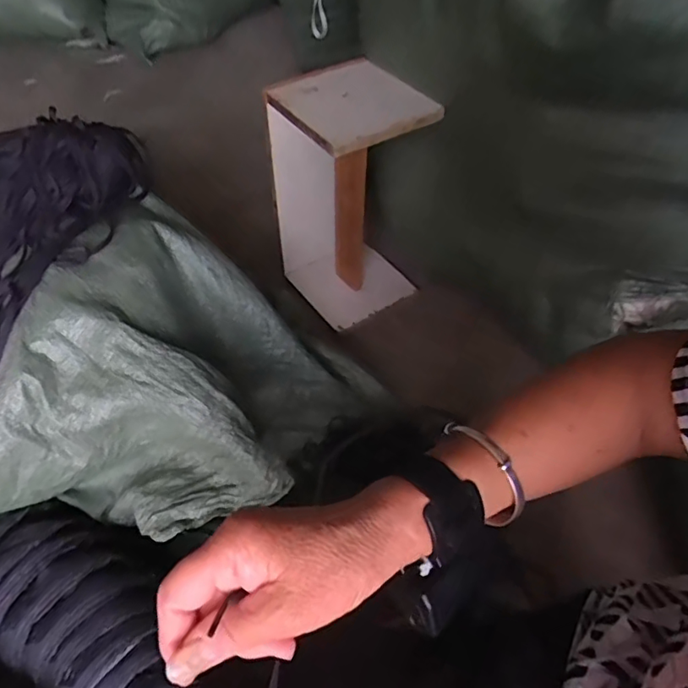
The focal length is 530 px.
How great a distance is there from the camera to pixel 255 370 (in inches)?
34.35

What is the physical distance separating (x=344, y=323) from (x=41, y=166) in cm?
60.4

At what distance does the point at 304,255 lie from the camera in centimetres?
107.4

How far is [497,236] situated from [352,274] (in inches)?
12.20

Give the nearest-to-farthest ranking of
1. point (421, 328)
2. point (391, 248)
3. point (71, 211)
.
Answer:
point (71, 211)
point (421, 328)
point (391, 248)

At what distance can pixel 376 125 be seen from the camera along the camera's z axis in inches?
32.29

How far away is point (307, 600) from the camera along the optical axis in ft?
0.814

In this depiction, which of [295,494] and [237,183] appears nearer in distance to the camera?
[295,494]

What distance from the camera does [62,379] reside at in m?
0.610

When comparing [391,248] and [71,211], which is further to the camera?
[391,248]

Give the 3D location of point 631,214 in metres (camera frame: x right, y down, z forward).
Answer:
(0.395, -0.178, 0.731)

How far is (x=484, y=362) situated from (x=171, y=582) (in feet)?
2.654

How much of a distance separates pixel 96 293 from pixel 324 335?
480mm

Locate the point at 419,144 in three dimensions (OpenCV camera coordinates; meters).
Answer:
(0.137, -0.361, 0.962)

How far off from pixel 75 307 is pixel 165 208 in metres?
0.238

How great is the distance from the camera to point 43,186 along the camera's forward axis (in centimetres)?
65.6

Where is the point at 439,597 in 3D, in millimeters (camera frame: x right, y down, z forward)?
(54, 144, 302)

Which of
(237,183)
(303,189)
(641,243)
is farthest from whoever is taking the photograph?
(237,183)

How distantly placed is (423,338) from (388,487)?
0.777 m

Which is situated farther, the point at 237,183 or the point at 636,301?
the point at 237,183

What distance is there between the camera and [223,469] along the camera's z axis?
68.5 centimetres

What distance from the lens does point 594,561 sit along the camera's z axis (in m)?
0.826

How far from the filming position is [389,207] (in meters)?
1.129
